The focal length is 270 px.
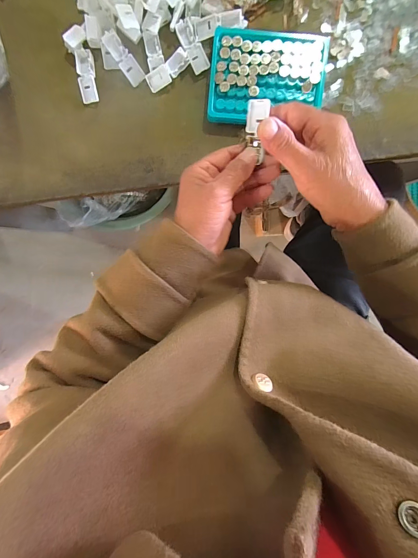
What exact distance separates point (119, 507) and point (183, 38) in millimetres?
435

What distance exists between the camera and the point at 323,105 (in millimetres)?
326

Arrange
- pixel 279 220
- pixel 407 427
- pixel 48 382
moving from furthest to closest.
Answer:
pixel 279 220, pixel 48 382, pixel 407 427

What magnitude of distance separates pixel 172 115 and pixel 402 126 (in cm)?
28.2

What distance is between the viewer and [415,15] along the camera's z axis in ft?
1.014

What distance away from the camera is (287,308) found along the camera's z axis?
0.244 meters

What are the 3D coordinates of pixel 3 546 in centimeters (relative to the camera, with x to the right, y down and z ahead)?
(-9.0, 11.7, 11.9)

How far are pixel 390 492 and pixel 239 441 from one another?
83mm

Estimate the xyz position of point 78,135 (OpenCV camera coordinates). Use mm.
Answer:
(-159, -175, 332)

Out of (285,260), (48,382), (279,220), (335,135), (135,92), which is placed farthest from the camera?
(279,220)

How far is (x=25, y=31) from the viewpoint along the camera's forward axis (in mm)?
322

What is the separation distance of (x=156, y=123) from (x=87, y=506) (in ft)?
1.200

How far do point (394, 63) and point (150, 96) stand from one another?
11.52 inches

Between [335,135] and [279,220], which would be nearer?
[335,135]

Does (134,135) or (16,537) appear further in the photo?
(134,135)

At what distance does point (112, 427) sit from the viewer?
0.157 metres

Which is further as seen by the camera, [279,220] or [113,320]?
[279,220]

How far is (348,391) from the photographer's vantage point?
18.4cm

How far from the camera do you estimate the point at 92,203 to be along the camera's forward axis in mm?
862

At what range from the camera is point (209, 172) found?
267 millimetres

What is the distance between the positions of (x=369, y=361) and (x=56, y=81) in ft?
1.431

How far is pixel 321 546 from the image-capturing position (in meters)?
0.125

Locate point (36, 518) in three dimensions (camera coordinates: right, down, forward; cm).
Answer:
(-8.1, 11.2, 12.7)
